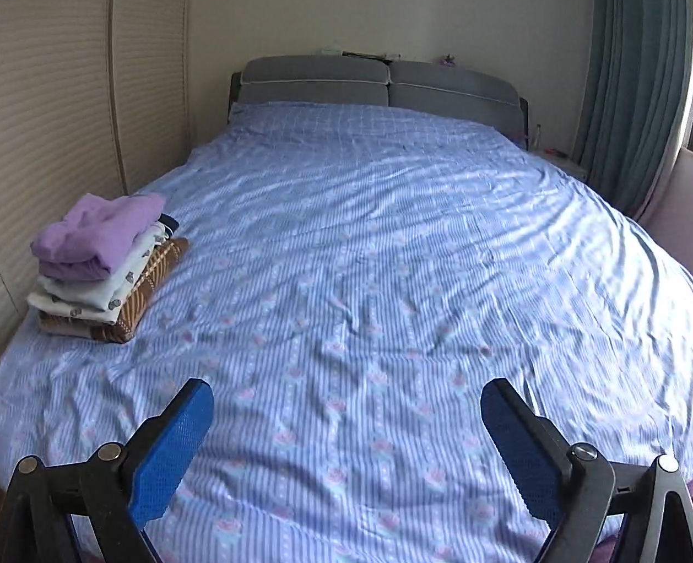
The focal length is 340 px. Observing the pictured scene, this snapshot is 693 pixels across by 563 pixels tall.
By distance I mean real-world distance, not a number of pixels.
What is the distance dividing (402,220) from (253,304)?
361 mm

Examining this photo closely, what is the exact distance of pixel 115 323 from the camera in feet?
1.263

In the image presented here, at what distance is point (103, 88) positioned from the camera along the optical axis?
105.9cm

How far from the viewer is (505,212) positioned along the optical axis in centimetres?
77.5

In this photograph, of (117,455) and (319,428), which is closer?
(117,455)

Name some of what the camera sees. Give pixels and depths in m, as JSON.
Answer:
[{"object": "grey headboard", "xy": [379, 83], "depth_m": 1.756}, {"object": "bed", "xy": [379, 265], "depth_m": 0.565}, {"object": "folded purple garment", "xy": [97, 231], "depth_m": 0.362}]

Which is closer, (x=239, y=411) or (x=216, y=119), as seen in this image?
(x=239, y=411)

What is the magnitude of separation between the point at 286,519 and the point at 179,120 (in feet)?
7.795

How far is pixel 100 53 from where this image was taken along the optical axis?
946 millimetres

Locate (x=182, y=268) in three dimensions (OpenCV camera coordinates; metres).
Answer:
(-0.281, -0.023, 0.533)

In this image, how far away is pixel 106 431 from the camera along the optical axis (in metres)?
0.297

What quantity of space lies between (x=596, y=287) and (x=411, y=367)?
1.540 feet

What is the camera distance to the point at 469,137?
4.842 ft

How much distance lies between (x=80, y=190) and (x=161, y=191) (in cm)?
71.2

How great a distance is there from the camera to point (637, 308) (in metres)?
0.511

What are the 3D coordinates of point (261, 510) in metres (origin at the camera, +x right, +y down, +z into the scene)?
(-0.079, 0.211, 0.253)

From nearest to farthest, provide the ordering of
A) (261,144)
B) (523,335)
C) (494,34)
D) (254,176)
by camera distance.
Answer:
(523,335) < (254,176) < (261,144) < (494,34)

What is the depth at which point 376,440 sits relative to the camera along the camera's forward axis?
0.330m
